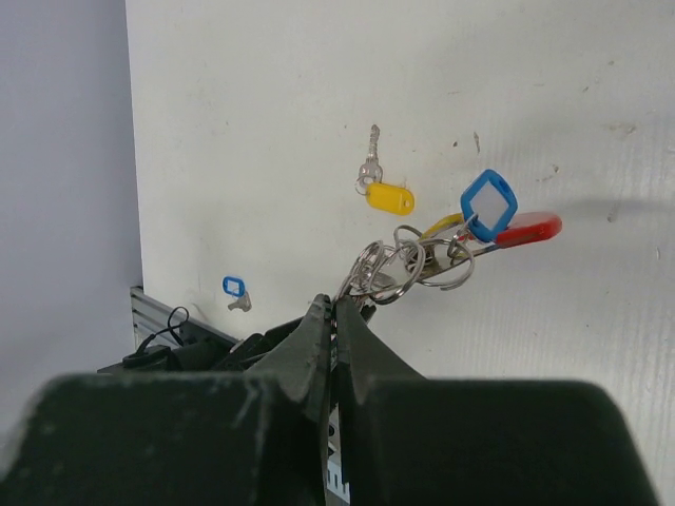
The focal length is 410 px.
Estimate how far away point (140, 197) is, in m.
0.696
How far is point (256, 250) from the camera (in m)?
0.482
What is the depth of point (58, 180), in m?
0.666
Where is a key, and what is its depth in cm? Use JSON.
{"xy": [371, 171], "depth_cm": 35.3}
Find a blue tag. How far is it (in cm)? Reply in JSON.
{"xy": [233, 285], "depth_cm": 52.2}
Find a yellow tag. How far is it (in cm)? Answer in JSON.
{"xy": [385, 197], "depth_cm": 34.2}
